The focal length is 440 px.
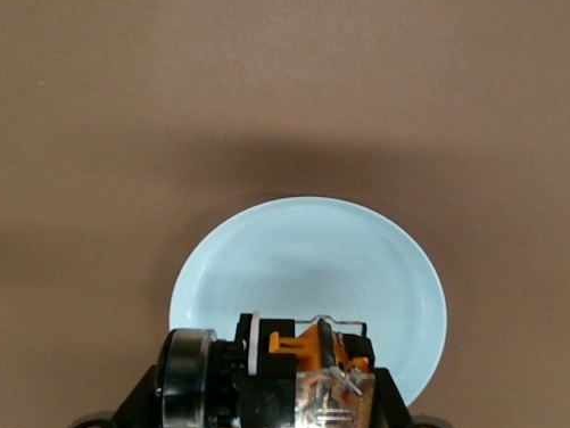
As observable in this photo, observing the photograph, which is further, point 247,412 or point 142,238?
point 142,238

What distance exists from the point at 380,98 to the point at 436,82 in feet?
0.11

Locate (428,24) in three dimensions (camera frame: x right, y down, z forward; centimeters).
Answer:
(8.4, -11.1, 25.6)

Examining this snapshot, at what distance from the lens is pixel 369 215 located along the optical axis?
273 millimetres

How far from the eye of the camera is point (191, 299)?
0.30 metres

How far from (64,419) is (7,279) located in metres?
0.12

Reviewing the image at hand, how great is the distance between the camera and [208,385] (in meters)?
0.13

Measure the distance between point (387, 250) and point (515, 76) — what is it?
0.13m

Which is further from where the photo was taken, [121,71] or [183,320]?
[183,320]

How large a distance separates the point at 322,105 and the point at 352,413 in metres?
0.19

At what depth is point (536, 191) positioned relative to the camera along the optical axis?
0.28 metres

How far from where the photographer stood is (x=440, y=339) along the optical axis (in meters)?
0.28

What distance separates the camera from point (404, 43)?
0.26m

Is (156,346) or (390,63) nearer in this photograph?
(390,63)

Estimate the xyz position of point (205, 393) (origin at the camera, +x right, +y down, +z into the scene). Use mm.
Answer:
(-24, 54, 131)

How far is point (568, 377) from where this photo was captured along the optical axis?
31.0 centimetres

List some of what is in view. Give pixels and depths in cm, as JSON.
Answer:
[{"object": "light blue plate", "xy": [311, 280], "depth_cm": 29.7}, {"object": "orange switch", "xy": [282, 387], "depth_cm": 12.8}]

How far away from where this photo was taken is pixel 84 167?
0.937 feet
